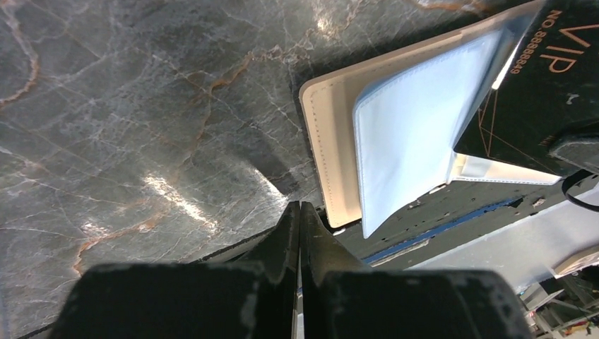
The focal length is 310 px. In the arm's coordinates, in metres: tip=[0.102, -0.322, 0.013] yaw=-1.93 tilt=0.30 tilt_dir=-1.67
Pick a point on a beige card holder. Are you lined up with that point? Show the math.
Beige card holder: at (329, 93)
Spot straight below the gripper: (296, 197)
Offset right in the picture ≈ 0.011 m
Offset up in the picture ≈ 0.061 m
Picture right, in the arm's axes = (cos(yaw), sin(yaw)) = (cos(-1.93), sin(-1.93)) = (-0.352, -0.936)
Picture up, in the arm's axes = (-sin(yaw), cos(yaw)) = (0.936, -0.352)
Move = offset right · picture right + offset up · picture up = 0.011 · (-0.352, -0.936) + 0.061 · (0.936, -0.352) = (0.053, -0.032) m
New position = tip + move = (0.102, -0.322) + (0.053, -0.032) = (0.155, -0.354) m
Distance to move = √(0.053² + (-0.032)²) = 0.062 m
Lined up (within 0.02 m)? 0.062 ≥ 0.02, so no
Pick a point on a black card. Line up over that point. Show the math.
Black card: at (542, 105)
Spot straight below the gripper: (296, 197)
Offset right in the picture ≈ 0.095 m
Offset up in the picture ≈ 0.053 m
Picture right, in the arm's axes = (cos(yaw), sin(yaw)) = (cos(-1.93), sin(-1.93)) = (-0.352, -0.936)
Picture up, in the arm's axes = (-sin(yaw), cos(yaw)) = (0.936, -0.352)
Move = offset right · picture right + offset up · picture up = 0.095 · (-0.352, -0.936) + 0.053 · (0.936, -0.352) = (0.016, -0.108) m
New position = tip + move = (0.102, -0.322) + (0.016, -0.108) = (0.118, -0.430) m
Distance to move = √(0.016² + (-0.108)²) = 0.109 m
Lined up to begin with (within 0.02 m)? 0.109 ≥ 0.02, so no
